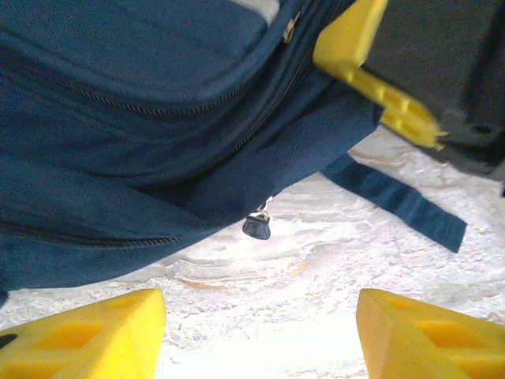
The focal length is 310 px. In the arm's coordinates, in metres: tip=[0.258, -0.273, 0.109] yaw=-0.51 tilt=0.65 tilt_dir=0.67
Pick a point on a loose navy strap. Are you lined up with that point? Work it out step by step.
Loose navy strap: pixel (394, 198)
Going straight down, the gripper lands at: (217, 272)
Gap right in the picture ≈ 0.122 m
Gap up in the picture ≈ 0.046 m
Picture right, in the arm's axes = (cos(yaw), sin(yaw)) = (cos(-0.51), sin(-0.51)) = (0.873, -0.488)
Picture up, in the arm's axes = (-sin(yaw), cos(yaw)) = (0.488, 0.873)
Move = gap right · picture right + gap up · picture up = 0.122 · (0.873, -0.488) + 0.046 · (0.488, 0.873) = (0.129, -0.019) m
Goal = tip + move = (0.258, -0.273) + (0.129, -0.019) = (0.387, -0.292) m
Distance to move = √(0.129² + (-0.019)²) = 0.130 m
Lined up (within 0.02 m)? 0.130 ≥ 0.02, so no
